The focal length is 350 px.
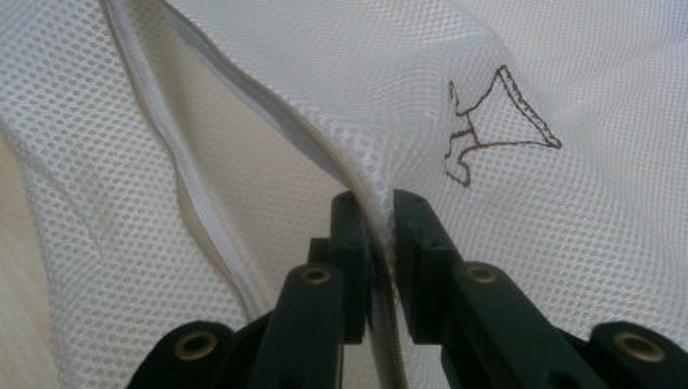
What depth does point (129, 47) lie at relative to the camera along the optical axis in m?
0.180

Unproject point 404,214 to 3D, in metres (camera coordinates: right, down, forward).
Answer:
(0.015, 0.005, 0.088)

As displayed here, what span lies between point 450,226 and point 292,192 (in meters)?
0.084

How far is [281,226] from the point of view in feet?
0.561

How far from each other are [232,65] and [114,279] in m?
0.107

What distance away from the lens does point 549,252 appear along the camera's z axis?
18.5cm

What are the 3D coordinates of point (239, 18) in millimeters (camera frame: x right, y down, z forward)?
(-63, -106, 211)

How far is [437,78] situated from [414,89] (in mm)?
16

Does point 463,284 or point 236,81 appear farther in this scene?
point 236,81

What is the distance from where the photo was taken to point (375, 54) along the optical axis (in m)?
0.215

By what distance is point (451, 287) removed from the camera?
0.068 m

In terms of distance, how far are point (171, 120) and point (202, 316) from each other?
99 millimetres

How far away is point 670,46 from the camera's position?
27.0cm

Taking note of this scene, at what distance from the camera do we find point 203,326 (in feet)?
0.198

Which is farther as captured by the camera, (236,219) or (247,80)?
(236,219)

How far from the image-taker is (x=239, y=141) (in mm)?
184

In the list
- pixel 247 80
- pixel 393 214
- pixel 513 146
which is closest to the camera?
pixel 393 214

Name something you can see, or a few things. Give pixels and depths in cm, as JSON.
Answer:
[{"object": "brown line drawing", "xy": [487, 128], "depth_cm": 20.6}]
